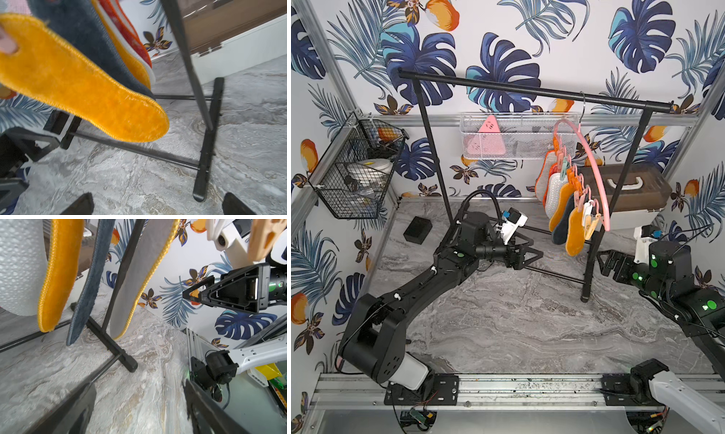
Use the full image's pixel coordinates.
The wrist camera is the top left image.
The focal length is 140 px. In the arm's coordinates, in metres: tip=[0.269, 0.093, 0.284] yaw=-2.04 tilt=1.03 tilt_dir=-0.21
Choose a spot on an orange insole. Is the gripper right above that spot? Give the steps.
Orange insole: at (72, 82)
Going straight down, the gripper lands at: (206, 206)
Error right in the image ~ -0.068 m
Error up in the image ~ 0.089 m
Image right, in the arm's axes = (cos(yaw), sin(yaw)) = (cos(-2.04), sin(-2.04)) = (-0.452, -0.892)
Image up, in the arm's axes = (-sin(yaw), cos(yaw)) = (0.892, -0.452)
Move = error right * image right + error up * image up = -0.068 * (-0.452, -0.892) + 0.089 * (0.892, -0.452) = (0.110, 0.020) m
New position = tip + move = (0.269, 0.093) + (0.110, 0.020) = (0.379, 0.113) m
Length of the move = sqrt(0.110**2 + 0.020**2) = 0.112 m
Lined up (within 0.02 m)? 0.112 >= 0.02, so no
